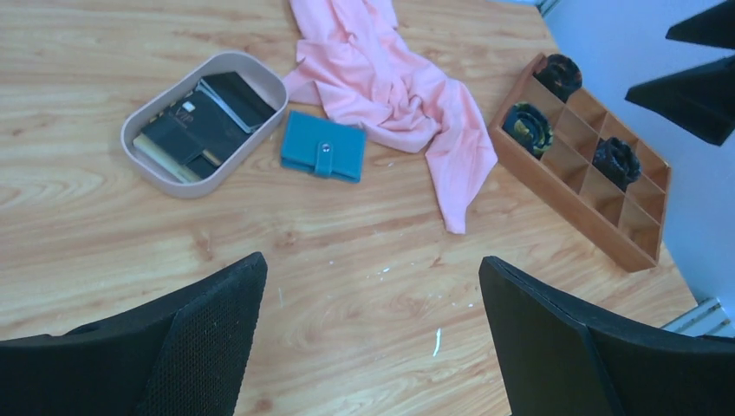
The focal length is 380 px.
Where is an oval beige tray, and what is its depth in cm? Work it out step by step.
Pixel: (228, 61)
Endpoints: (145, 178), (264, 64)
Size in the image = √((264 - 145)² + (178 - 64)²) = 165 px
True size ≈ 19.4 cm
Depth = focal length · true size / size in the image = 380 · 19.4 / 165 = 44.7 cm
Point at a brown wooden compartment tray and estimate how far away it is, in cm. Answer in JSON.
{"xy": [619, 217], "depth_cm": 60.6}
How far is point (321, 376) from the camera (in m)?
0.391
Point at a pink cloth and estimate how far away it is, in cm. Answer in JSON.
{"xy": [384, 91], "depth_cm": 53.5}
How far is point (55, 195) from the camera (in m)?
0.359
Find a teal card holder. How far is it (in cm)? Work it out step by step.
Pixel: (322, 149)
Endpoints: (283, 137), (362, 158)
Size in the image = √((362 - 283)² + (158 - 137)²) = 82 px
True size ≈ 10.2 cm
Depth = focal length · true size / size in the image = 380 · 10.2 / 82 = 47.3 cm
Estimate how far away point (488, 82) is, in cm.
67.9
